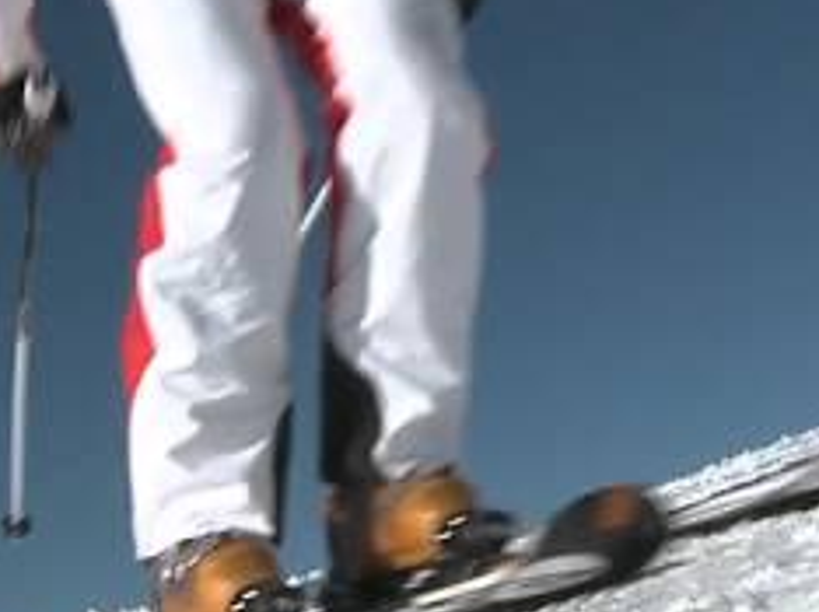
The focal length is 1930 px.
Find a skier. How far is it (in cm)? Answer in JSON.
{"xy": [204, 36], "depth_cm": 241.0}
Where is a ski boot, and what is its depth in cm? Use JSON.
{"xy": [407, 540], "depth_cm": 238.5}
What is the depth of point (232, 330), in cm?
234.6
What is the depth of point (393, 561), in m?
2.398
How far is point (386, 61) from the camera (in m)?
2.418
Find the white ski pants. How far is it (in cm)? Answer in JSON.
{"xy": [253, 204], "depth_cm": 234.6}
